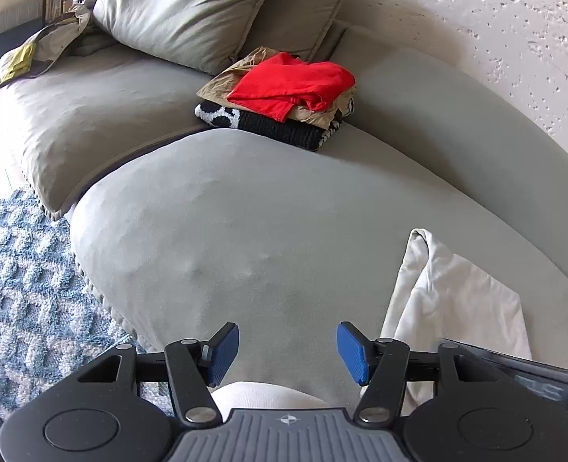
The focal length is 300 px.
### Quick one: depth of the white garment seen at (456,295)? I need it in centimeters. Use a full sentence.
Seen from the camera, the white garment seen at (456,295) lies at a depth of 30.8 cm.

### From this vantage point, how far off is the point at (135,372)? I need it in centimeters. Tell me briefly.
The point at (135,372) is at a depth of 7.3 cm.

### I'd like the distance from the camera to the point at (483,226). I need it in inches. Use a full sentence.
The distance from the camera to the point at (483,226) is 19.5 in.

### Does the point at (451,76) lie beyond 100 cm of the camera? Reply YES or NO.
NO.

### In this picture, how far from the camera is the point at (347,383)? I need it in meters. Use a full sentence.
Looking through the camera, the point at (347,383) is about 0.209 m away.

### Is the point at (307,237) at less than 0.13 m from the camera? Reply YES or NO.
NO.

